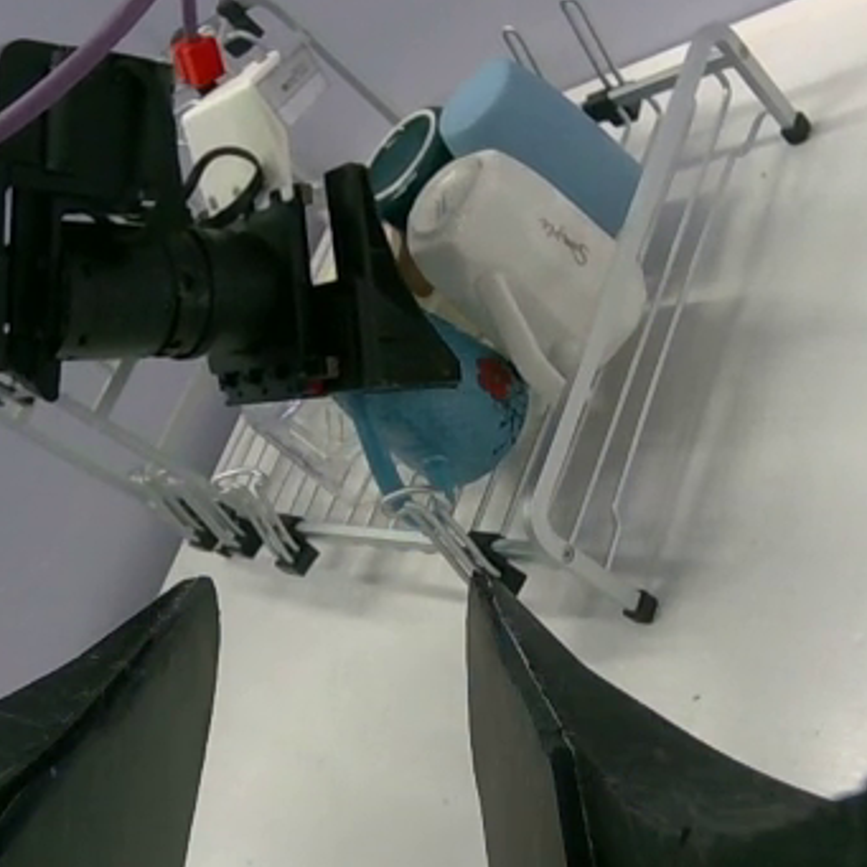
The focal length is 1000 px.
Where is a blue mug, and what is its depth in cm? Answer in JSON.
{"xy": [458, 433], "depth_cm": 52.7}
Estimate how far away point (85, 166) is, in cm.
36.6
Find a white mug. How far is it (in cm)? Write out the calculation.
Location: (514, 255)
Edge pixels: (436, 176), (590, 331)
Apparent span = sqrt((590 - 436)^2 + (331 - 176)^2) = 218 px
Physical span: about 11.0 cm
Distance = focal length * physical span / apparent span = 1000 * 11.0 / 218 = 50.5 cm
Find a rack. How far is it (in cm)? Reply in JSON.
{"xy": [532, 517], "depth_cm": 43.7}
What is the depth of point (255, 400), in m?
0.481
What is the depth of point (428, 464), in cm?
52.9
